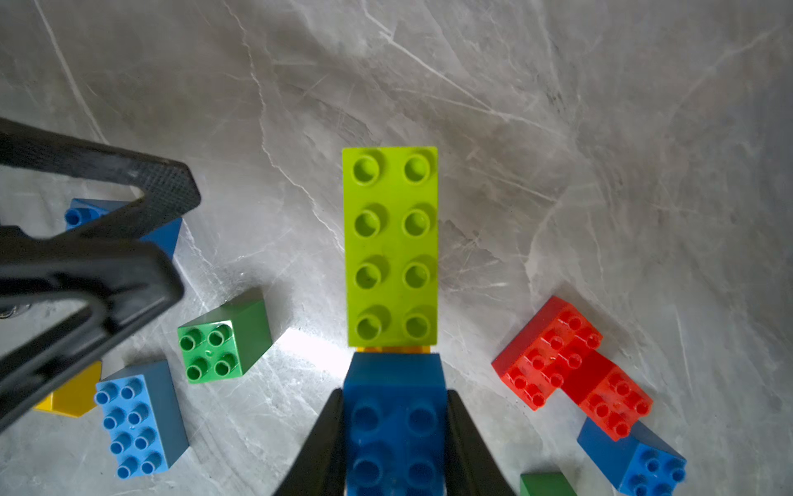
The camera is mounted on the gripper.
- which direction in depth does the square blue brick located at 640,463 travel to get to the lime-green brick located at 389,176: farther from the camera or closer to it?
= closer
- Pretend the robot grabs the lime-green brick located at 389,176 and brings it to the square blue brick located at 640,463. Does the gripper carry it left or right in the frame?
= right
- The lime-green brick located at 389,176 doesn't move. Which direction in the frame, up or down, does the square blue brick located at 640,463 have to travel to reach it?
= up
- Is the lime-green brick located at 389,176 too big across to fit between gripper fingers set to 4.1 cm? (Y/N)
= N
